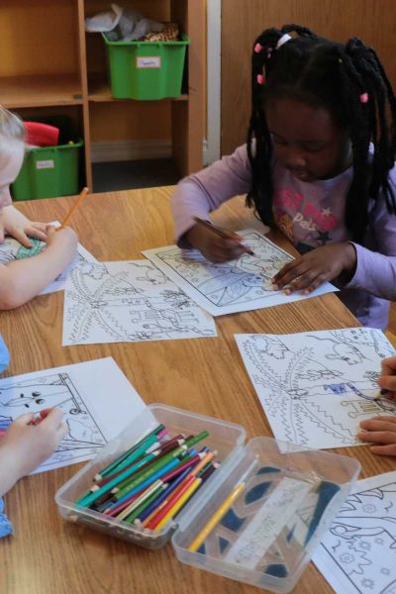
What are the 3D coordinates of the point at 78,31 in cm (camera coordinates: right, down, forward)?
(-47, -105, 282)

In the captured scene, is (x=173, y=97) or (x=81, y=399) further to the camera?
(x=173, y=97)

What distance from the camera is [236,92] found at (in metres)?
3.29

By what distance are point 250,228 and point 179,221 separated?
6.0 inches

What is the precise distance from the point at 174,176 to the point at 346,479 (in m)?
2.70

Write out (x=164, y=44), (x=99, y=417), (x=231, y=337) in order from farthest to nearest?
(x=164, y=44), (x=231, y=337), (x=99, y=417)

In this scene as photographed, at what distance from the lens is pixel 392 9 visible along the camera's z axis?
280 cm

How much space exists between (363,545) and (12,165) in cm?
75

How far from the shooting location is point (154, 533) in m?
0.67

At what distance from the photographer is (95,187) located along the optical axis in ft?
10.5

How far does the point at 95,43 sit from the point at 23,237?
2.06 metres

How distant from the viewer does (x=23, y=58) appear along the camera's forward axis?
3164 mm

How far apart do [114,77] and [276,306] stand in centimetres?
192

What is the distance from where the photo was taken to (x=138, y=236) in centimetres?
138

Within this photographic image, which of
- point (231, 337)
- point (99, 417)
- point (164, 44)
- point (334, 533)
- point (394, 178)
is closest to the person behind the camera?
point (334, 533)

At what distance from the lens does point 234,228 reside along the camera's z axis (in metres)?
1.43

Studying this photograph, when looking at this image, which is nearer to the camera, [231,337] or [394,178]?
[231,337]

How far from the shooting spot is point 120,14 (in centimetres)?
285

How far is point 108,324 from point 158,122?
2.56 m

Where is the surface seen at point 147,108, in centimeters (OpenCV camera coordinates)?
(-25, -91, 343)

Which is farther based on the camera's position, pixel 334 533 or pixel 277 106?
pixel 277 106

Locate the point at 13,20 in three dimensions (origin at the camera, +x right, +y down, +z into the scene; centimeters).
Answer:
(-80, -120, 310)

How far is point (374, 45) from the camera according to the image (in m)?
2.88
